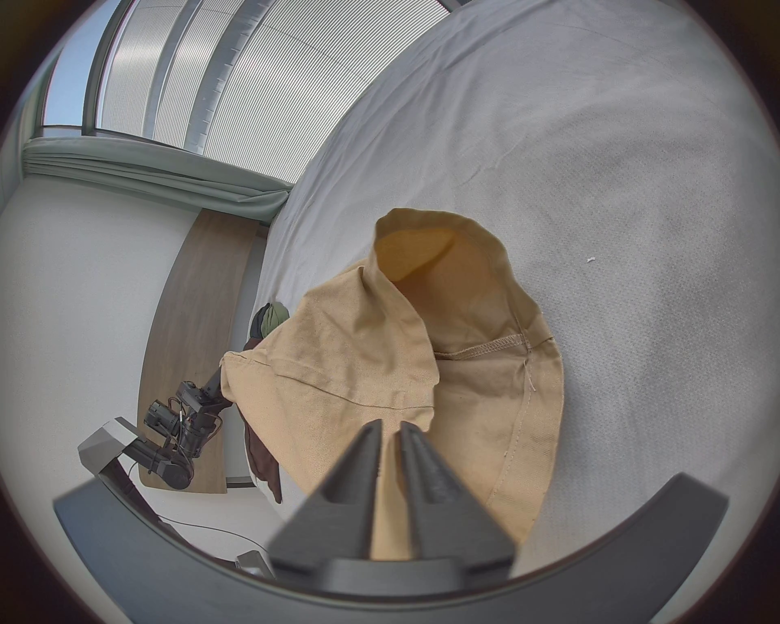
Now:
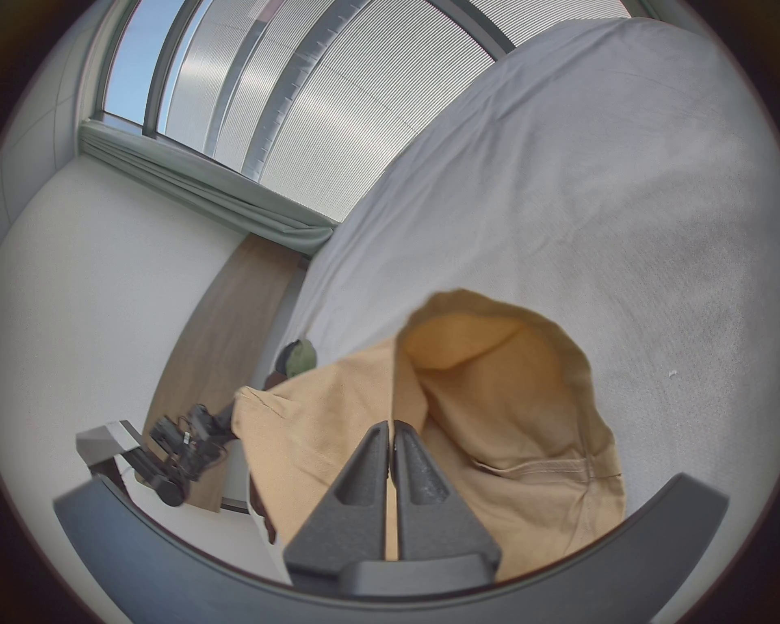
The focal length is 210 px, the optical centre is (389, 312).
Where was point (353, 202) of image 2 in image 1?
[306, 161]
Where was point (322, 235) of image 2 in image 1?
[277, 199]
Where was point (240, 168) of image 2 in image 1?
[183, 145]
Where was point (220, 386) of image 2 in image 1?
[200, 369]
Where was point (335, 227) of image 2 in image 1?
[290, 188]
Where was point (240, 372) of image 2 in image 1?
[217, 351]
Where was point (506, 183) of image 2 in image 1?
[447, 126]
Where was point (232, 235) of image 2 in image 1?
[186, 215]
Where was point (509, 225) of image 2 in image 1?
[448, 161]
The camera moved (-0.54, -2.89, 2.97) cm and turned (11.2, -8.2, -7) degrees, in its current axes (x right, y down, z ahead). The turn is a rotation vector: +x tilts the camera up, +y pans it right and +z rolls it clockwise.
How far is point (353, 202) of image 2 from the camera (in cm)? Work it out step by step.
In image 1: (306, 161)
Lens distortion: too large to triangulate
Depth ≈ 114.2 cm
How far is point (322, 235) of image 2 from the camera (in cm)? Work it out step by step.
In image 1: (277, 199)
Lens distortion: too large to triangulate
Depth ≈ 119.3 cm
